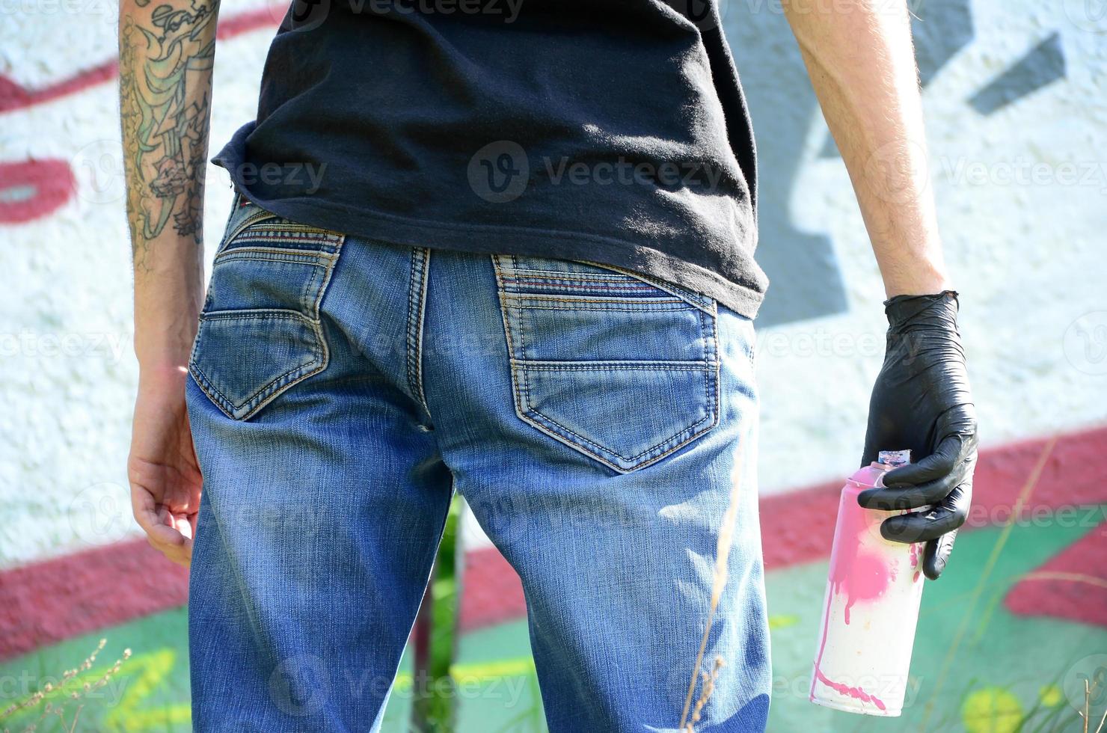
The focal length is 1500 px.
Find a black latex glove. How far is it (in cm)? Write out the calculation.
Position in the image: (924, 425)
Edges: (921, 297), (927, 576)
Apparent size = sqrt((927 - 921)^2 + (576 - 297)^2) = 279 px
Real size: about 20.6 cm
Distance = focal length * real size / apparent size = 1500 * 20.6 / 279 = 110.8 cm
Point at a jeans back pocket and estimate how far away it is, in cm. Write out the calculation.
Position in the image: (263, 310)
Edges: (235, 419), (286, 219)
Apparent size = sqrt((286 - 235)^2 + (419 - 219)^2) = 206 px
Real size: about 13.8 cm
Distance = focal length * real size / apparent size = 1500 * 13.8 / 206 = 100.5 cm
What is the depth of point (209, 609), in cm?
100.7
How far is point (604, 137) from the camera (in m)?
0.973
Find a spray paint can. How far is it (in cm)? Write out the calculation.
Position in the image: (868, 606)
Edges: (859, 712), (881, 451)
Apparent size = sqrt((881 - 859)^2 + (712 - 451)^2) = 262 px
Real size: about 19.9 cm
Distance = focal length * real size / apparent size = 1500 * 19.9 / 262 = 113.9 cm
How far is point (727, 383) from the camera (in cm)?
98.2
